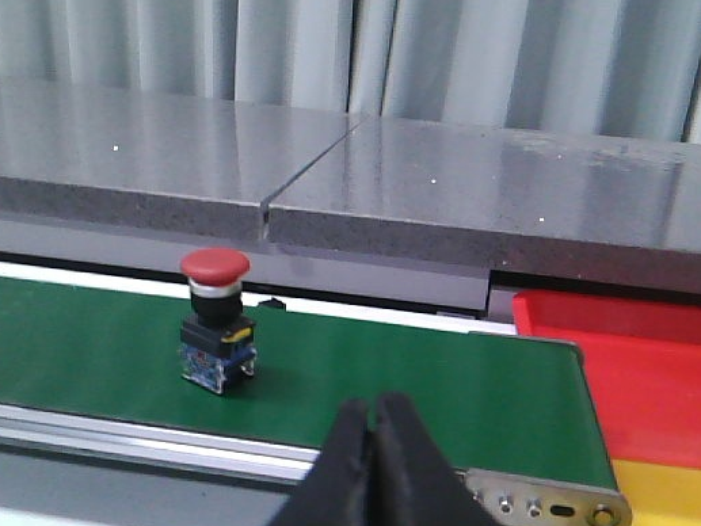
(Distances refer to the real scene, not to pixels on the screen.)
The distance separating pixel x=255, y=397 and pixel x=239, y=75 is roughly 952 mm.
The estimated depth of pixel x=80, y=354 from the camera is 419 mm.
The distance between the lens and pixel x=591, y=33 is 1122 mm.
Seen from the camera, pixel x=255, y=397 lies at a depth of 384 mm.
Depth comparison of pixel x=560, y=251 and pixel x=214, y=12: the farther is pixel x=214, y=12.
The 3D distance between pixel x=560, y=251 and pixel x=591, y=33 comes to 680 mm.
